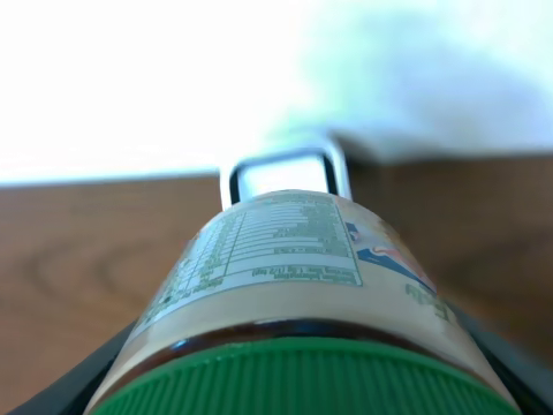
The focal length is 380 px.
depth of the point at (x=2, y=227)
Give it in inches.
The point at (x=2, y=227) sits about 17 inches away.
Can you estimate how far the point at (x=515, y=278) is from the point at (x=287, y=212) in inches?
Estimated: 10 inches.
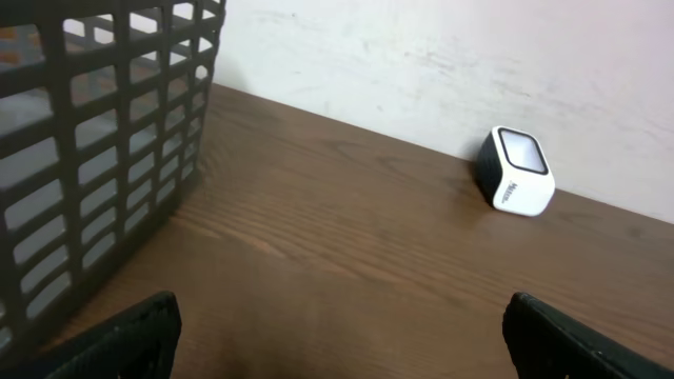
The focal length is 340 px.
depth of the point at (x=336, y=233)
Give it in inches.
The point at (x=336, y=233) sits about 15 inches away.
Can you estimate how far the point at (x=351, y=222) is from the point at (x=373, y=134) in inches?
Estimated: 10 inches.
